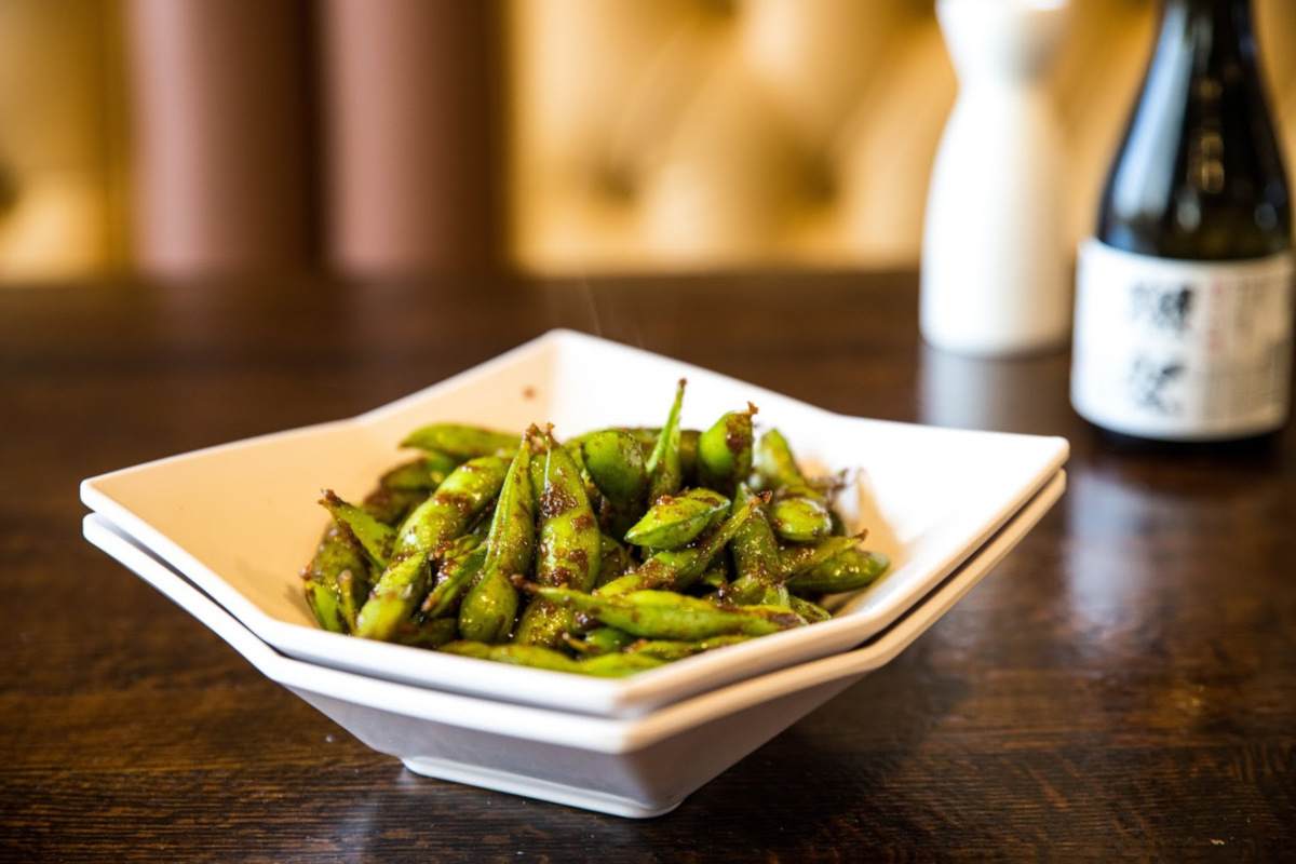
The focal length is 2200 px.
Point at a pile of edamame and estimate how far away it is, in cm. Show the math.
Position in the image: (588, 547)
Endpoints: (312, 557), (862, 537)
Apparent size = √((862 − 312)² + (557 − 537)²) = 550 px
Real size ≈ 11.6 cm
Distance from the camera = focal length × real size ÷ apparent size = 2200 × 11.6 ÷ 550 = 46.4 cm
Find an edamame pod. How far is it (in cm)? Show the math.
Position in the image: (673, 616)
Endpoints: (532, 590), (799, 625)
Apparent size = √((799 − 532)² + (625 − 590)²) = 269 px
Real size ≈ 5.3 cm
Distance from the camera = focal length × real size ÷ apparent size = 2200 × 5.3 ÷ 269 = 43.3 cm
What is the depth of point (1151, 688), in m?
0.500
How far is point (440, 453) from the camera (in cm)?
52.4
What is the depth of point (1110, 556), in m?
0.572
